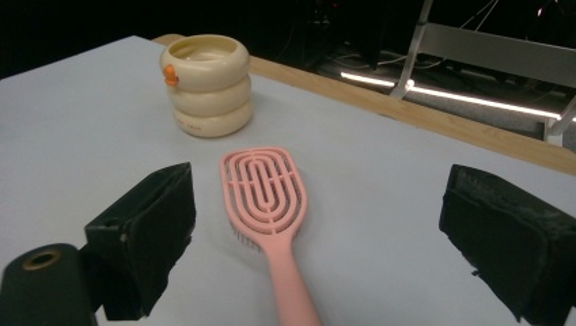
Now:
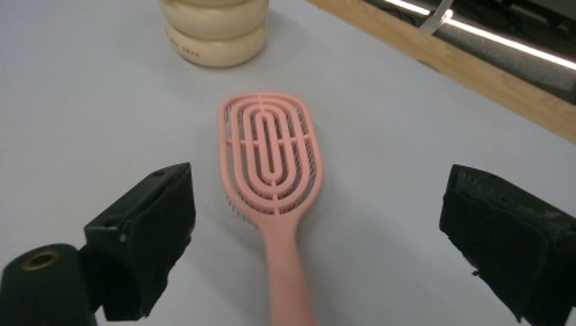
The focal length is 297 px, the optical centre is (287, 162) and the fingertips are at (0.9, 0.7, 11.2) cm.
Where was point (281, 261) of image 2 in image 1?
[282, 269]
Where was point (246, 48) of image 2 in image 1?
[237, 119]
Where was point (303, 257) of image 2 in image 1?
[300, 269]
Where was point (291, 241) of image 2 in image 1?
[288, 253]
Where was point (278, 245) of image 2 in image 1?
[278, 257]
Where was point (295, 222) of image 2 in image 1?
[290, 237]
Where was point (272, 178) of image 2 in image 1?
[267, 206]
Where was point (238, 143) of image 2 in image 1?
[237, 183]
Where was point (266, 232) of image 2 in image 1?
[267, 248]
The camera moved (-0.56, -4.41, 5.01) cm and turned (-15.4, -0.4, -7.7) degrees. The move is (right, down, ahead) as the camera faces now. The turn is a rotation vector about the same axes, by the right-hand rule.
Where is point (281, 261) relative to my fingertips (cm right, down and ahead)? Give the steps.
In image 1: (282, 269)
Lens distortion: small
With the camera's turn undone = (282, 269) rotated by (15.4, 0.4, 7.7) degrees = (276, 184)
Disparity in y = 184 - 261 = -77 px
Pixels from centre = 184 - 162 = 22 px
Depth = (focal length · move down - pixels from centre · move ahead) / disparity = (297 · (-4.41) - 22 · 5.01) / (-77) = (-1309.77 - 110.22) / (-77) = -1419.99 / (-77) = 18.4 cm
Right of the camera = (x - centre x) · depth / focal length = (281 - 287) · 18.4 / 297 = -0.4 cm
Down from the camera = (y - centre y) · depth / focal length = (261 - 162) · 18.4 / 297 = 6.1 cm
Offset = (right, down, depth) - fingertips = (-0.4, 6.1, 18.4) - (0.9, 0.7, 11.2) = (-1.3, 5.4, 7.2) cm
Is that point where the fingertips would close? no
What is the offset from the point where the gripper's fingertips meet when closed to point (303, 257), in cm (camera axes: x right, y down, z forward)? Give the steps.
In image 1: (300, 269)
Lens distortion: small
With the camera's turn undone = (300, 269) rotated by (15.4, 0.4, 7.7) degrees = (293, 186)
Disparity in y = 186 - 257 = -71 px
Pixels from centre = 186 - 162 = 24 px
Depth = (focal length · move down - pixels from centre · move ahead) / disparity = (297 · (-4.41) - 24 · 5.01) / (-71) = (-1309.77 - 120.24) / (-71) = -1430.01 / (-71) = 20.1 cm
Right of the camera = (x - centre x) · depth / focal length = (303 - 287) · 20.1 / 297 = 1.1 cm
Down from the camera = (y - centre y) · depth / focal length = (257 - 162) · 20.1 / 297 = 6.4 cm
Offset = (right, down, depth) - fingertips = (1.1, 6.4, 20.1) - (0.9, 0.7, 11.2) = (0.2, 5.7, 8.9) cm
Is that point where the fingertips would close? no
